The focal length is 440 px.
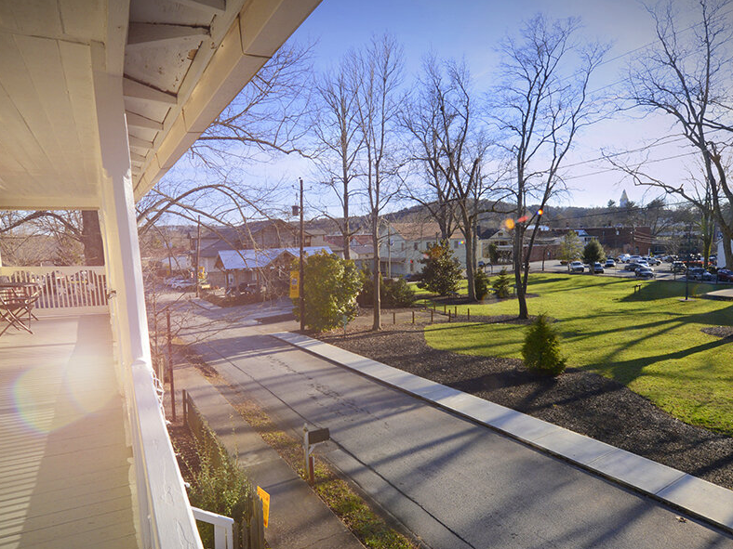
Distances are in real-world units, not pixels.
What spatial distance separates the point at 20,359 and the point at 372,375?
7374 mm

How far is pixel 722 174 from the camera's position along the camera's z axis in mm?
15787

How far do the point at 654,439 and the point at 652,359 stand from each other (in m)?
6.12

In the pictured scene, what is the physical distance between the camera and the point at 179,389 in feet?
33.7

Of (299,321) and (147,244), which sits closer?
(147,244)

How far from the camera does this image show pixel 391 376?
36.7 ft

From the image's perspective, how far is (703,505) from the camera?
5.64 m

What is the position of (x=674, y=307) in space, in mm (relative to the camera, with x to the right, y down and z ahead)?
(15198, 1710, 22361)

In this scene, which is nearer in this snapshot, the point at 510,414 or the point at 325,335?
the point at 510,414

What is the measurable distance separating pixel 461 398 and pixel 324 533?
5.11 m

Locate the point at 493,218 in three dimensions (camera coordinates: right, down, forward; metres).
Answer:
(21.47, -9.34, 76.45)

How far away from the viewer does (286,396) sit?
32.8 ft

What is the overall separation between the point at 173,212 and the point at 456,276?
20.9 metres

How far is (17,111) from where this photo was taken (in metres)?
3.58

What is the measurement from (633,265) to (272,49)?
4846 centimetres

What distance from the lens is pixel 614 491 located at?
6.00m

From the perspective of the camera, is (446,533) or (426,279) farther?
(426,279)

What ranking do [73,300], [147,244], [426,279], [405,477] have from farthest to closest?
[426,279] > [147,244] > [73,300] > [405,477]

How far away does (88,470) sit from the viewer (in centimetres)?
325

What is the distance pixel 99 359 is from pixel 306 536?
12.2ft

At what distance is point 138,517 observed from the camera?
9.00 ft

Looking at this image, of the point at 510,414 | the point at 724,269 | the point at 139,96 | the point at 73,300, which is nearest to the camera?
the point at 139,96

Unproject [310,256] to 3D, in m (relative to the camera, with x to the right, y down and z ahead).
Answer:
(-2.30, -0.68, 17.74)
